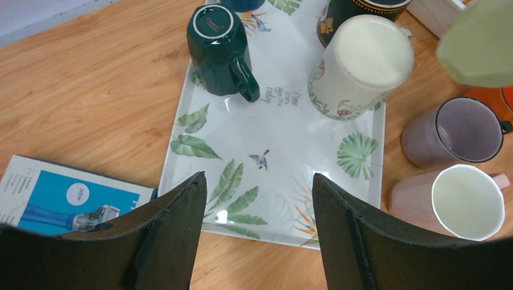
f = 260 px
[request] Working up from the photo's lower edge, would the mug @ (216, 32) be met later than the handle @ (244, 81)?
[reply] Yes.
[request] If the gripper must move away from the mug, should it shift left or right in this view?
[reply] Right.
